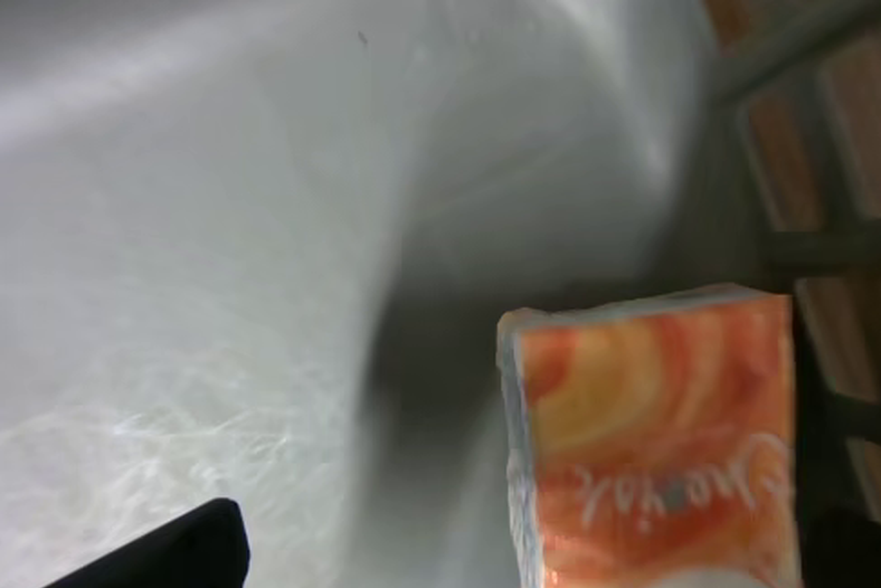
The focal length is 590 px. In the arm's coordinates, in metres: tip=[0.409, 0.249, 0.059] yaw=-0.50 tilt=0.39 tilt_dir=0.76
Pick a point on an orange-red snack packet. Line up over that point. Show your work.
Orange-red snack packet: at (648, 380)
Going straight down, the gripper lands at: (504, 493)
Error right in the image ≈ 0.025 m
Error up in the image ≈ 0.024 m
Image right, in the arm's axes = (cos(yaw), sin(yaw)) = (cos(-0.50), sin(-0.50)) = (0.878, -0.479)
Image up, in the arm's axes = (-sin(yaw), cos(yaw)) = (0.479, 0.878)
Move = error right * image right + error up * image up = 0.025 * (0.878, -0.479) + 0.024 * (0.479, 0.878) = (0.033, 0.009) m
Target = tip + move = (0.409, 0.249) + (0.033, 0.009) = (0.442, 0.258) m
Distance to move = sqrt(0.033^2 + 0.009^2) = 0.034 m
Lined up before moving (within 0.02 m)? 0.034 >= 0.02, so no
